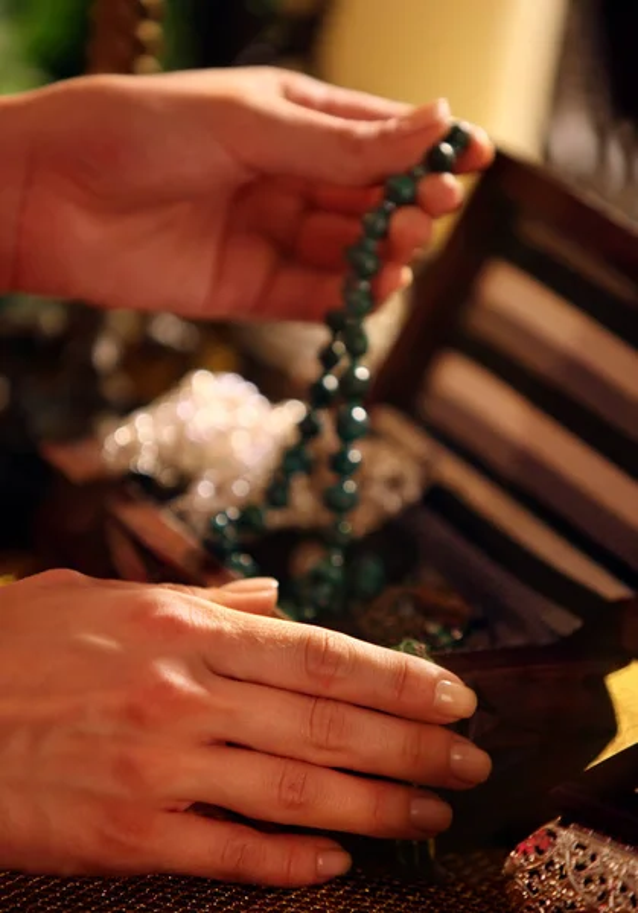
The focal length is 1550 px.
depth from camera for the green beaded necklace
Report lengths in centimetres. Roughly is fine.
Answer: About 47 centimetres.
